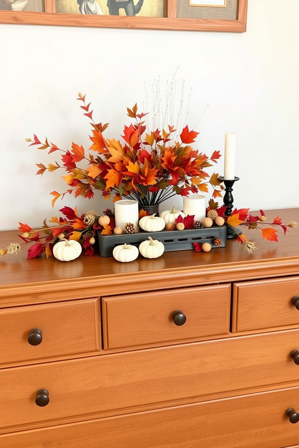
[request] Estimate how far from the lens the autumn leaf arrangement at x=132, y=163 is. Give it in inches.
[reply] 80.2 in
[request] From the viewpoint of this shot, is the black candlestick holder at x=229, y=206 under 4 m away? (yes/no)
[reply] yes
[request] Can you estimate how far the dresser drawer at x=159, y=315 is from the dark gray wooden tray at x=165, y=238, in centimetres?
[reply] 26.1 cm
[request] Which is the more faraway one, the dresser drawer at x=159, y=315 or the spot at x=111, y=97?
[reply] the spot at x=111, y=97
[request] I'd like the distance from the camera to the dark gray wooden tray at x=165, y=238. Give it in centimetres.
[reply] 208.8 cm
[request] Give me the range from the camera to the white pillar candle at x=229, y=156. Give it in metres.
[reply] 2.202 m
